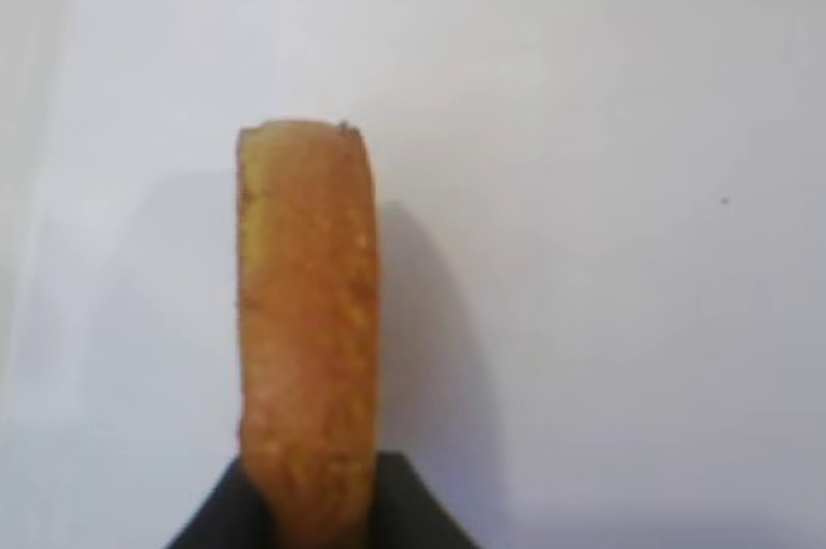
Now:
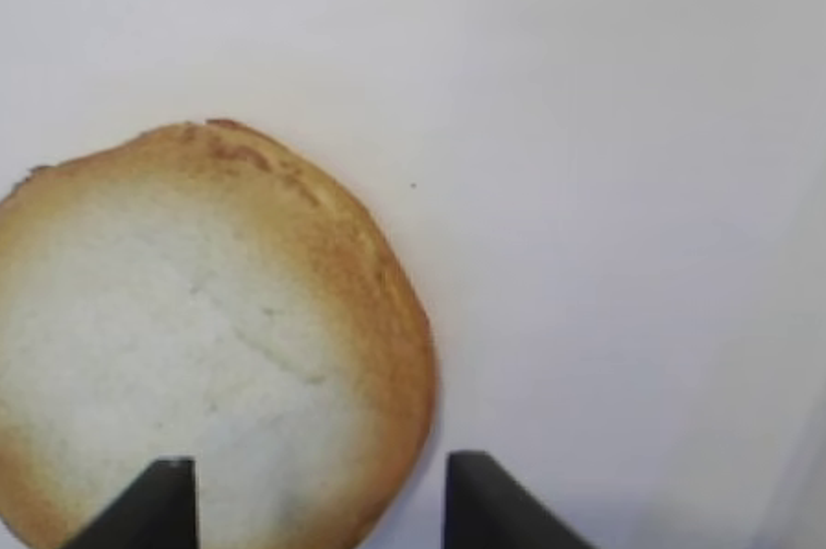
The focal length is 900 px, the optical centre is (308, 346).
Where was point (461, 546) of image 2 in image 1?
on the gripper
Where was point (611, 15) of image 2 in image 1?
[789, 5]
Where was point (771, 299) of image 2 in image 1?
out of view
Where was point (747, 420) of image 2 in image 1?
out of view
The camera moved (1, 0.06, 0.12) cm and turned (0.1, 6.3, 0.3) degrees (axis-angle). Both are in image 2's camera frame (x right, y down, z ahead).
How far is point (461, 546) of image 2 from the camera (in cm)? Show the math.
In image 1: it moves with the camera, so can't triangulate
Depth by eye ≈ 10.7 cm
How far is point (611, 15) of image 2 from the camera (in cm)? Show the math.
In image 1: (789, 5)
Lens distortion: small
Without the rotation = (789, 5) rotated by (-0.1, -6.3, -0.3) degrees = (666, 22)
Disparity in x = 666 − 611 = 55 px
Pixels from centre = 666 − 308 = 358 px
Depth = (focal length × move right − pixels from centre × move ahead) ÷ disparity = (900 × 1 − 358 × 0.12) ÷ 55 = (900 − 42.96) ÷ 55 = 857.04 ÷ 55 = 15.6 cm
